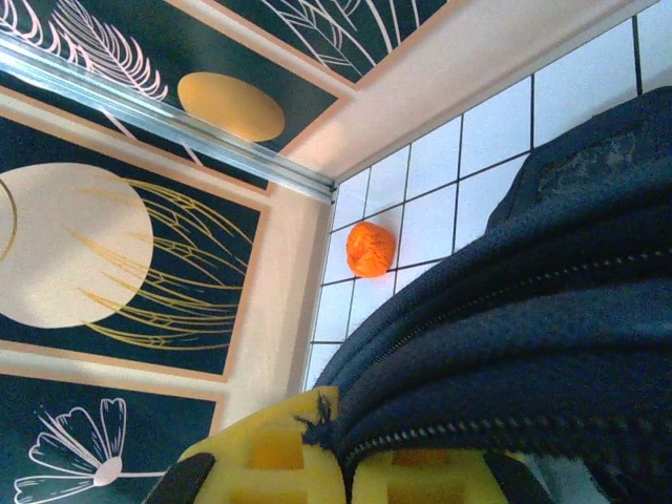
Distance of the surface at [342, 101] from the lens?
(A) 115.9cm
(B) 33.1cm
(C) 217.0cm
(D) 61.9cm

(D)

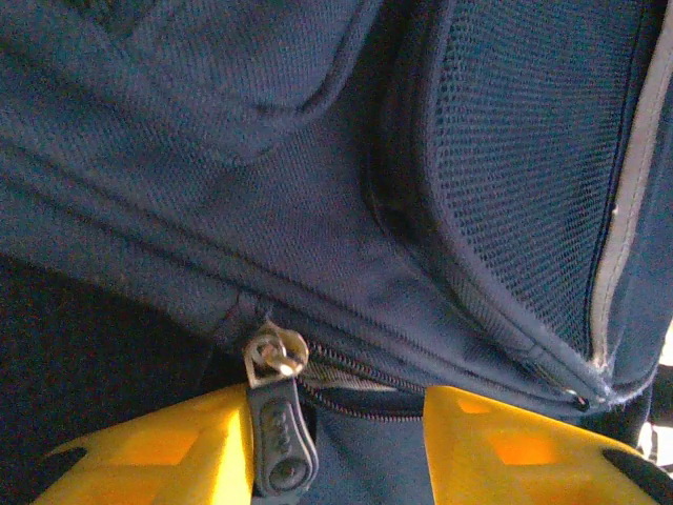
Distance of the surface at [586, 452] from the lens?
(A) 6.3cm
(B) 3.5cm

(A)

